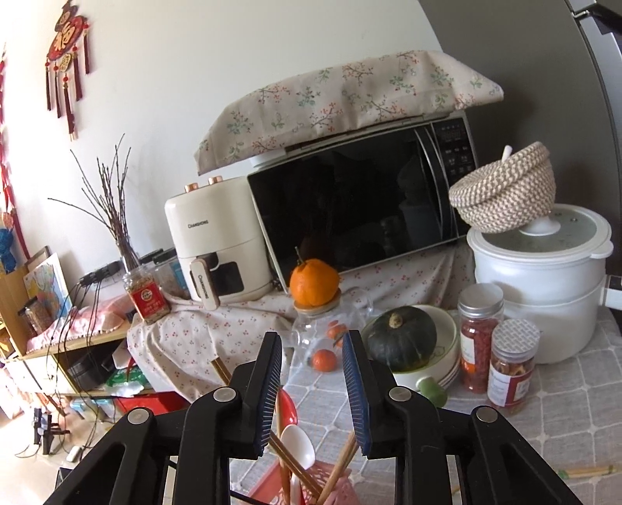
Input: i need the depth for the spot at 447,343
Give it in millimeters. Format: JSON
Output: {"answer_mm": 349}
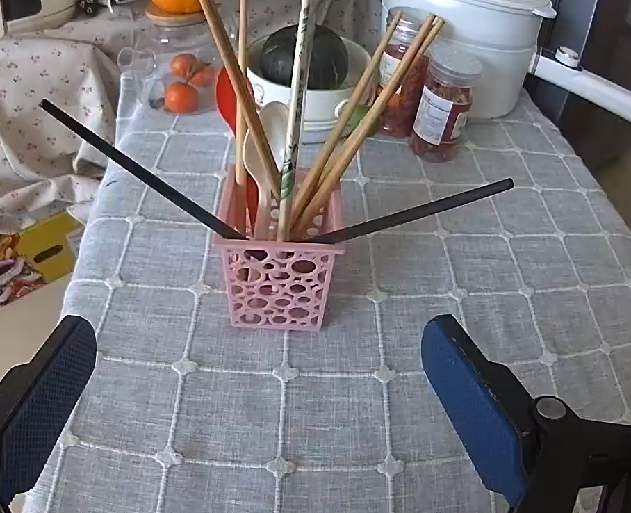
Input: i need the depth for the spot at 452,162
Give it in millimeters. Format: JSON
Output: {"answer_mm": 474}
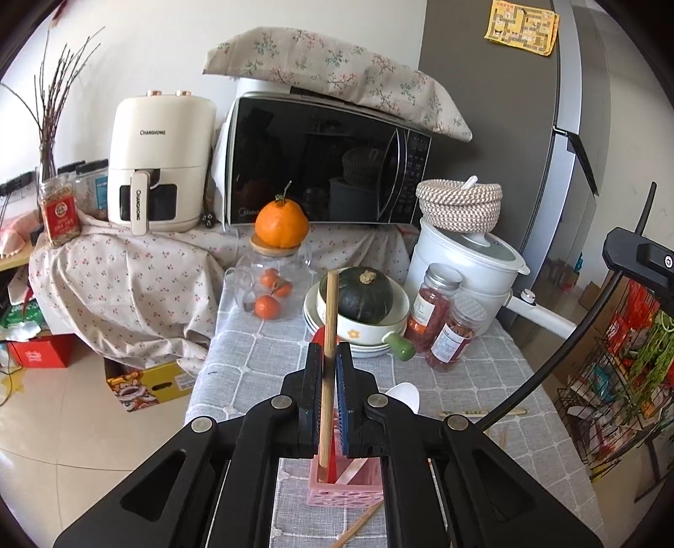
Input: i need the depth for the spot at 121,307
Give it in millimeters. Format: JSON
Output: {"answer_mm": 399}
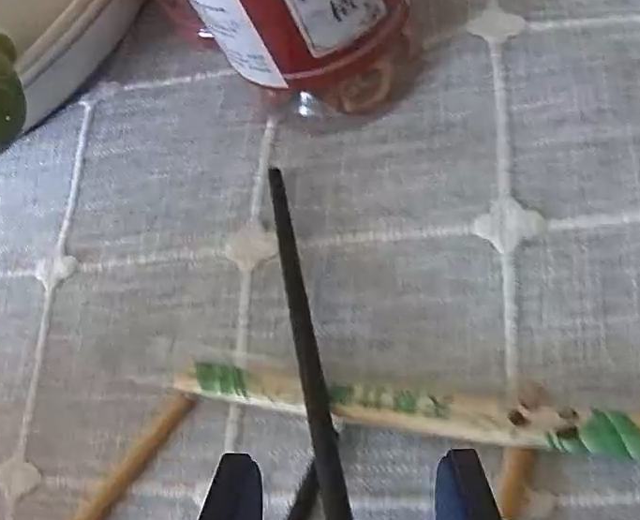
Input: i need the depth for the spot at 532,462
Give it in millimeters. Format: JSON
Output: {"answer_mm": 149}
